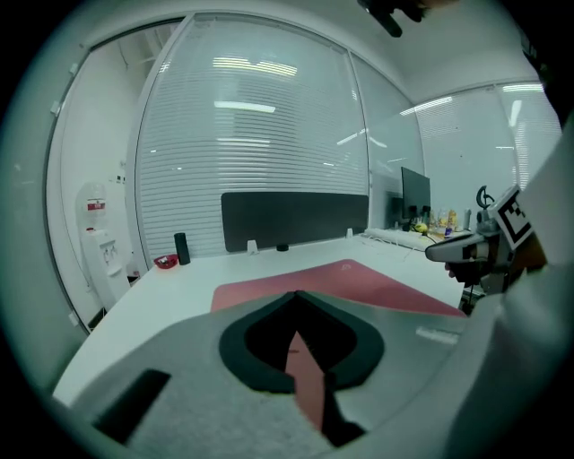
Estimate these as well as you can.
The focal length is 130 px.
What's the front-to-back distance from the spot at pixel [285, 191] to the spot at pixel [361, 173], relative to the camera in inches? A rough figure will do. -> 8 inches.
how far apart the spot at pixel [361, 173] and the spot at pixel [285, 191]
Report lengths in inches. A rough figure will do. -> 22 inches.
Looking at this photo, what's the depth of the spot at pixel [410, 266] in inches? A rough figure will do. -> 14 inches.
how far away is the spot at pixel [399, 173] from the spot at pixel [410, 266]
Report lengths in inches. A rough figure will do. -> 40 inches.
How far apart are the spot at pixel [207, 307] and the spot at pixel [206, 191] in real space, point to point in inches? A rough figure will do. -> 17 inches.
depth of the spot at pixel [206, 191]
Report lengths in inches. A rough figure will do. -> 19 inches.
